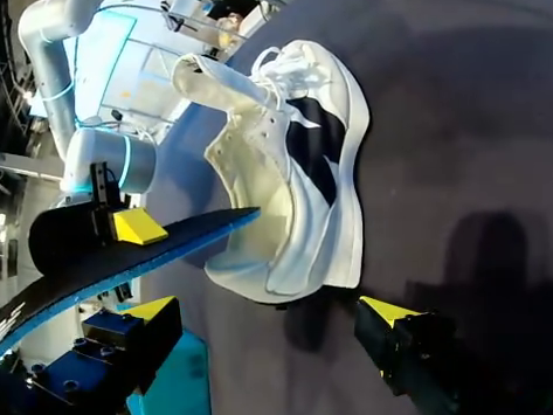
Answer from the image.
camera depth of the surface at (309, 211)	17 centimeters
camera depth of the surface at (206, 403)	35 centimeters
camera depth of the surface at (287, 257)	16 centimeters
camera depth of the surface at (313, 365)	22 centimeters
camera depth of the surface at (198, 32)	234 centimeters
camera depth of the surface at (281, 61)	20 centimeters
